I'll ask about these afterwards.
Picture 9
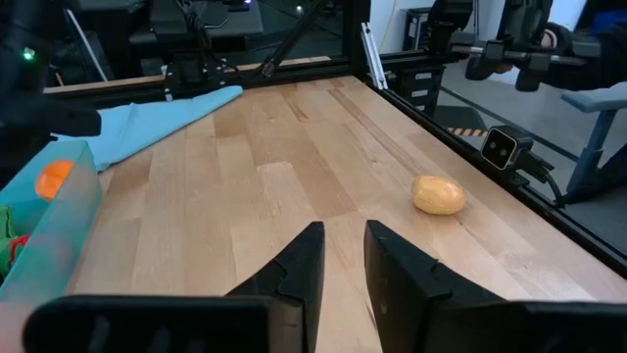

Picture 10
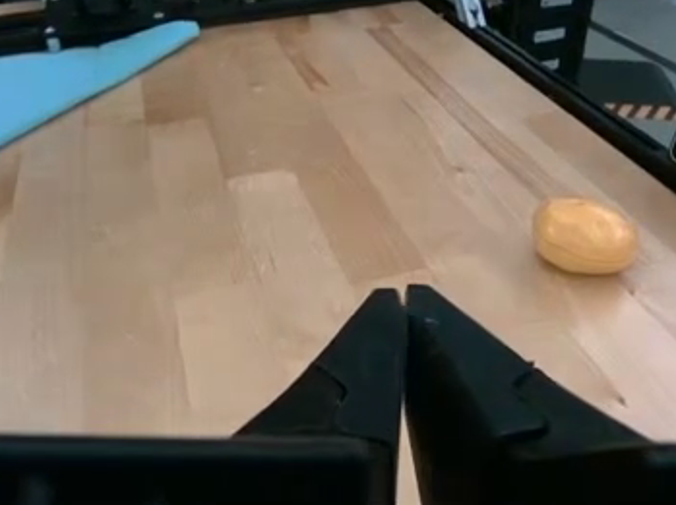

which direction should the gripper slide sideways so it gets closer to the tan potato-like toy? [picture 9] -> right
